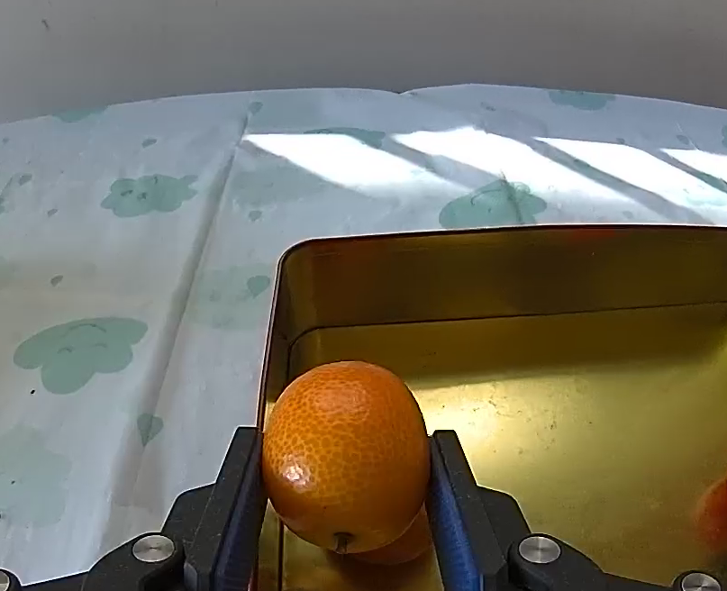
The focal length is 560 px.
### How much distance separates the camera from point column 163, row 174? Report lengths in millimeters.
Somewhere near 335 mm.

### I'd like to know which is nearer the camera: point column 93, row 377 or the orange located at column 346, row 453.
The orange located at column 346, row 453 is closer.

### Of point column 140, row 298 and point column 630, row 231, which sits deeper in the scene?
Point column 140, row 298, by depth.

